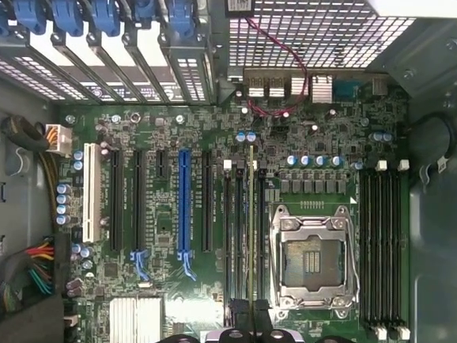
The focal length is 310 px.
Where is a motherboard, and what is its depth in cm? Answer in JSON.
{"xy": [196, 207], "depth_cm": 28.2}
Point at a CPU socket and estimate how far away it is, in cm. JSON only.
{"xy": [313, 271], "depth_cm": 28.0}
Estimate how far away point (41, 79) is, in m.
0.225
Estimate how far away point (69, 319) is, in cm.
27.0
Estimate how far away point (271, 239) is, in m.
0.276
